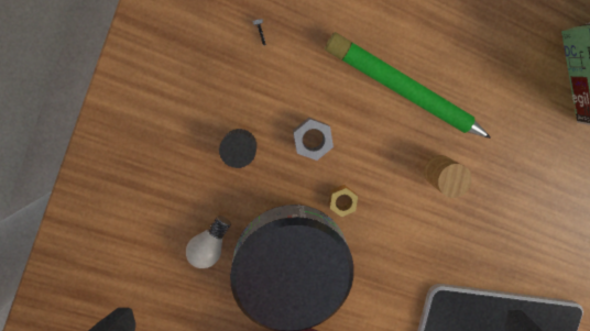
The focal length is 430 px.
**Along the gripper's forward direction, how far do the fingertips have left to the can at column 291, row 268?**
about 0.142 m

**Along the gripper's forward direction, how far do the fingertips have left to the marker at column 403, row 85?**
about 0.205 m

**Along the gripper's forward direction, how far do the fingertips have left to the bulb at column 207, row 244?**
about 0.150 m

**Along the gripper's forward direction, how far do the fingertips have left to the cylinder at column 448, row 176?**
about 0.179 m

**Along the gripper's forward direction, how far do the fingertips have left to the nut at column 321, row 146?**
about 0.188 m

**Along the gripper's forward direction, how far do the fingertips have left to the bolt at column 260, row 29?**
about 0.206 m

